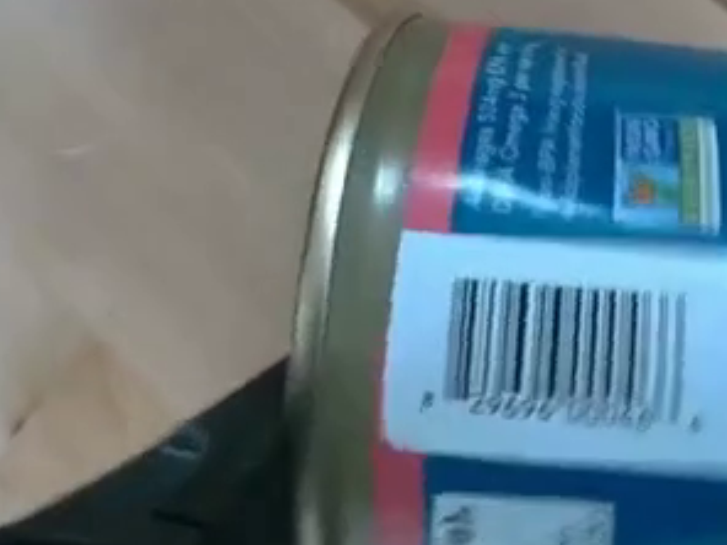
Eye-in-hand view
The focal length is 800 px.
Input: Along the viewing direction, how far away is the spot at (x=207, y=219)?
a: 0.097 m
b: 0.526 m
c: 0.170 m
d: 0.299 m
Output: c
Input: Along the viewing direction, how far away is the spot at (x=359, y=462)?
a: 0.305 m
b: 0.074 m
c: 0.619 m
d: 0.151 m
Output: b
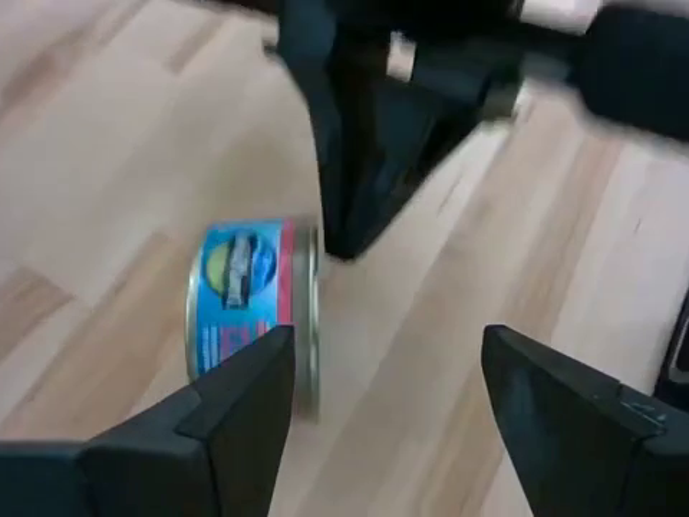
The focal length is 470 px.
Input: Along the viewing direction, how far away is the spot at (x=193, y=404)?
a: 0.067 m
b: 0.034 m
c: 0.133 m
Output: a
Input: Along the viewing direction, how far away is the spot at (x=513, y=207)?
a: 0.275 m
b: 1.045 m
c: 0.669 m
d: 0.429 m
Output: a
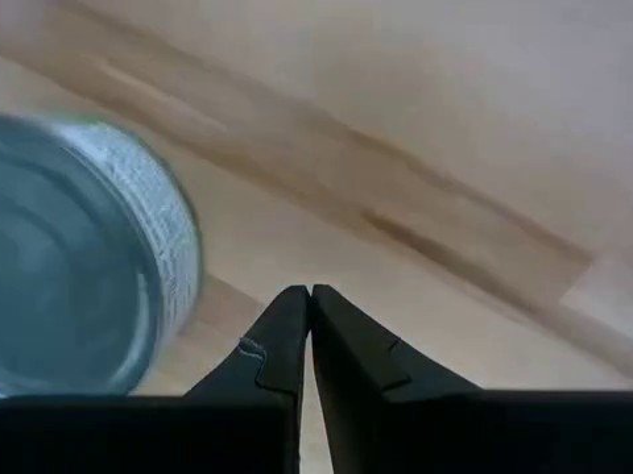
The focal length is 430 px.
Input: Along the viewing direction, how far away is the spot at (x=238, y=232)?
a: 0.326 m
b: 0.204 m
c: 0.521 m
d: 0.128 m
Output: d
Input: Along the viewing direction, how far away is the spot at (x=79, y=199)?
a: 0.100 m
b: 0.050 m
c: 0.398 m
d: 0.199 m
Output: a
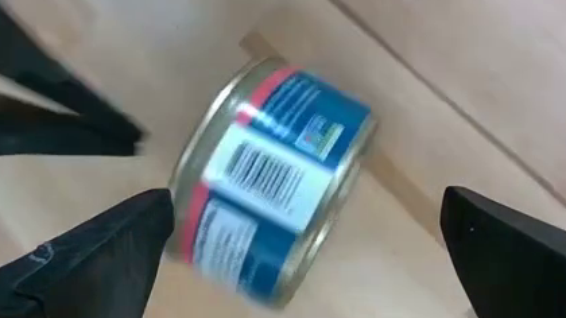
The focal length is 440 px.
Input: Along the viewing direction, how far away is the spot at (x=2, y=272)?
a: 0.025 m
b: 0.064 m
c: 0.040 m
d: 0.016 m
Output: b
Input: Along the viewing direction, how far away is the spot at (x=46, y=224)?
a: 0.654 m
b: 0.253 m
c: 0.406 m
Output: b
